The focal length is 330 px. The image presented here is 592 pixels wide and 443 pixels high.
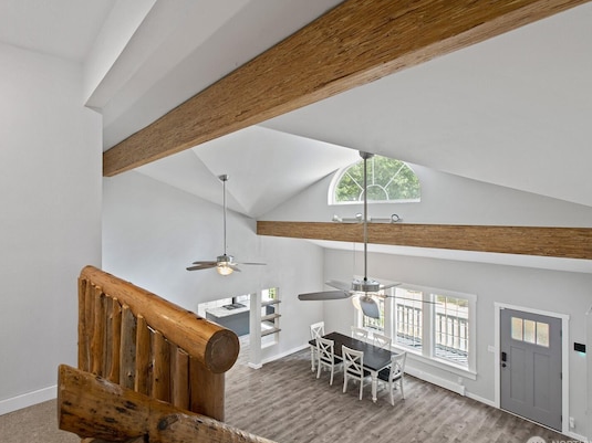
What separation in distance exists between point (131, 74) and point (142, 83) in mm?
150

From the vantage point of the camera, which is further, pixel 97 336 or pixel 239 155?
pixel 239 155

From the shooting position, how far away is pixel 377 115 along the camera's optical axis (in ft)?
7.58

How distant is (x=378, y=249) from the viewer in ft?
23.4

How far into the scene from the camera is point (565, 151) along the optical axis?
2.13 m

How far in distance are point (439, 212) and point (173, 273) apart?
4445 mm

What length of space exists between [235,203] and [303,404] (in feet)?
12.7

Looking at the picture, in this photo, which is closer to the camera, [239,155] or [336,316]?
[239,155]

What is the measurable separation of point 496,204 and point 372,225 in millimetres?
1624

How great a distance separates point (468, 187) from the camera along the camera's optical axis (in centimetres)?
439

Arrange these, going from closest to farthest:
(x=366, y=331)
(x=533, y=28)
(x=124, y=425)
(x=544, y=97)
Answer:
(x=124, y=425)
(x=533, y=28)
(x=544, y=97)
(x=366, y=331)

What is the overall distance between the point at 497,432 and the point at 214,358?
645cm

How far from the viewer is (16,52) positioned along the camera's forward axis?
205 cm

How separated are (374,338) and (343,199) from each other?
347 cm

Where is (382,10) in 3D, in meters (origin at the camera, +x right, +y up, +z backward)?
(0.26, 0.66, -1.06)

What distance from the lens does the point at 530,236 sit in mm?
3748

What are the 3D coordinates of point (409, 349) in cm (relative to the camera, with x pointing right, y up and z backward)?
(238, -271, -711)

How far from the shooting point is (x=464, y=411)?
5.84m

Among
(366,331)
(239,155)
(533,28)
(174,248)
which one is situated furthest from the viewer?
(366,331)

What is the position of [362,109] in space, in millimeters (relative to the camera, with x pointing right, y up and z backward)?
(436, 745, -2261)

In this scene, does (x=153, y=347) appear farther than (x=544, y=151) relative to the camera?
No

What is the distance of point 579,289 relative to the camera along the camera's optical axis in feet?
17.1

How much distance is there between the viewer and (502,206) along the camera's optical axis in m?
4.01
